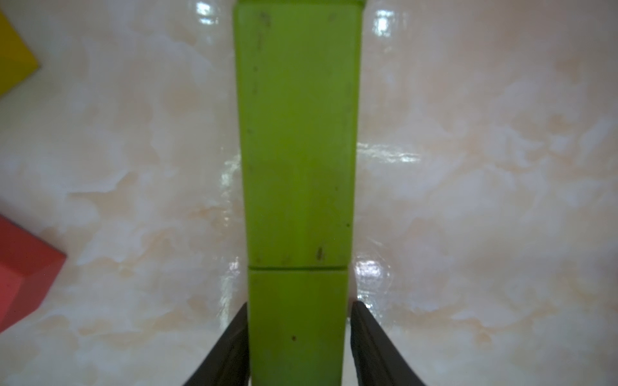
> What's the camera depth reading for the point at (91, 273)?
Along the camera's viewing axis, the point at (91, 273) is 0.092 m out.
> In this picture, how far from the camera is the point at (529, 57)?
The point at (529, 57) has a depth from the camera of 0.077 m.
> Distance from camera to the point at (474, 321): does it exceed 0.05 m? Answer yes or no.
Yes
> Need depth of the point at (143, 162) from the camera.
Relative to the camera, the point at (143, 162) sits at a depth of 0.082 m.
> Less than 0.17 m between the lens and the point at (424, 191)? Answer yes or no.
Yes
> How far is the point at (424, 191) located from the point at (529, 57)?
Between the point at (424, 191) and the point at (529, 57), the distance is 0.056 m.
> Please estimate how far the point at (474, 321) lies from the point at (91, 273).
The estimated distance from the point at (91, 273) to the point at (474, 321) is 0.171 m.
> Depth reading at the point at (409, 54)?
Seen from the camera, the point at (409, 54) lies at a depth of 0.076 m.
